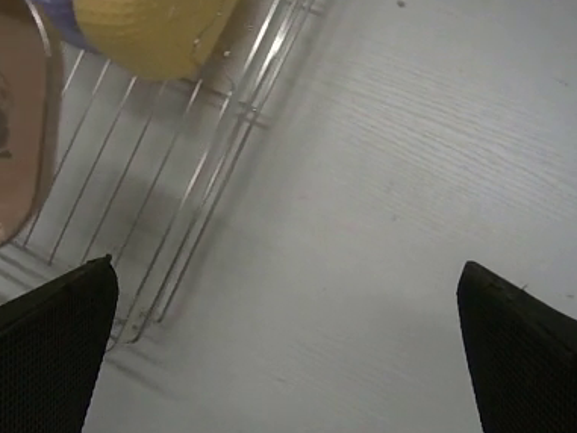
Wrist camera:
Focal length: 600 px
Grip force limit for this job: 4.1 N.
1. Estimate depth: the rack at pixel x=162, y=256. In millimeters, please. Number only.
520
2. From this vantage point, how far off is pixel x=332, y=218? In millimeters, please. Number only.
485
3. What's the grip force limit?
The grip force limit is 4.1 N.
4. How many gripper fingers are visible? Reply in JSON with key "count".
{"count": 2}
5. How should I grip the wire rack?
Close the gripper gently on its outer metal rim, taking care not to bend the thin wires or tip what is on it.
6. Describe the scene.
A metal wire rack sits at the left on a pale surface with faint wood-like grain. On or over it are a rounded yellow and purple object at the top and part of a pinkish-brown item with rounded corners at the left edge. Two dark gripper fingers reach in from the bottom corners, and most of the right side is empty.
